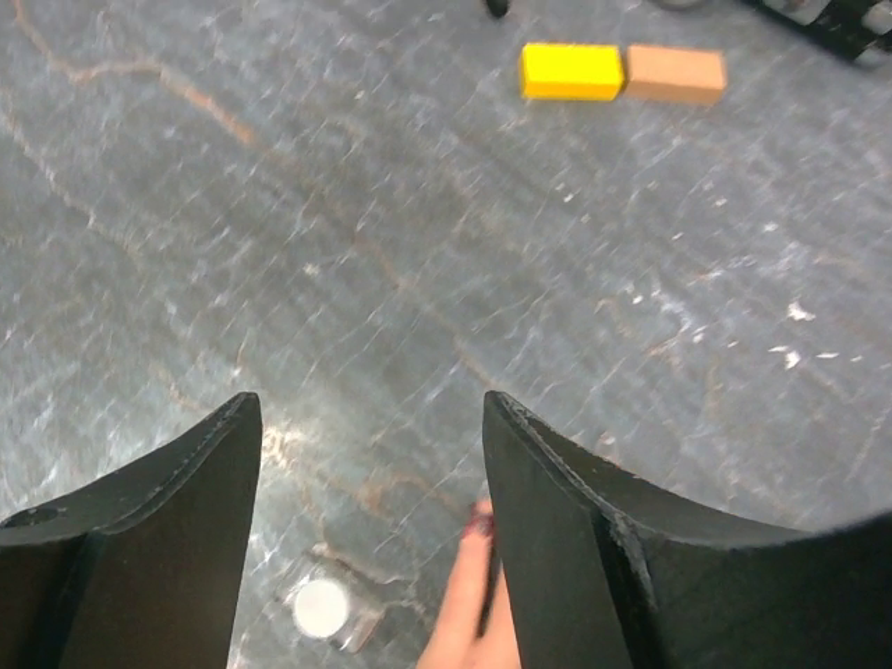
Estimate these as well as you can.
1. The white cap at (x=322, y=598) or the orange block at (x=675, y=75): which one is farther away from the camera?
orange block
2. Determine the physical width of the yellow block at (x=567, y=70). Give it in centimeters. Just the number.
2.8
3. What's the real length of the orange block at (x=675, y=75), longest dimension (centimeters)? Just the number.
5.2
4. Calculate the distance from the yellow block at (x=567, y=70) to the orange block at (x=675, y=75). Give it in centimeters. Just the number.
5.7
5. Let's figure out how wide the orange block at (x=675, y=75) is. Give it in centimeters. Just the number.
2.8
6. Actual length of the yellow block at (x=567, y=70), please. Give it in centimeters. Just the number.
5.3
